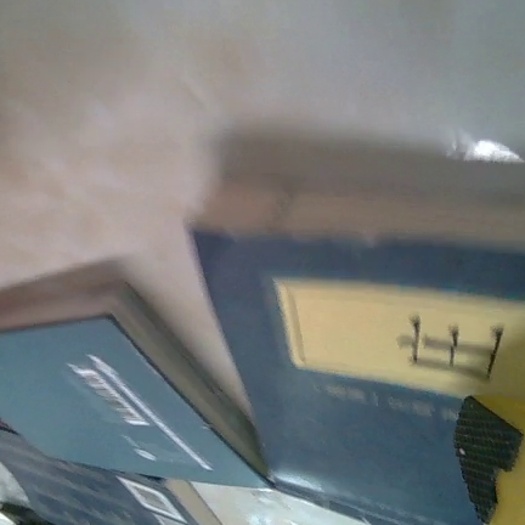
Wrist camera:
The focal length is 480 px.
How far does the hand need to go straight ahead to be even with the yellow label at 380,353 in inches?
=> About 0.3 inches.
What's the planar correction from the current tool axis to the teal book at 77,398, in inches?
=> Left 2.2 inches and down 2.3 inches.
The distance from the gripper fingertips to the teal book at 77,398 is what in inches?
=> About 4.1 inches.
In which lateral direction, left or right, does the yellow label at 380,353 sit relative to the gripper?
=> Right.
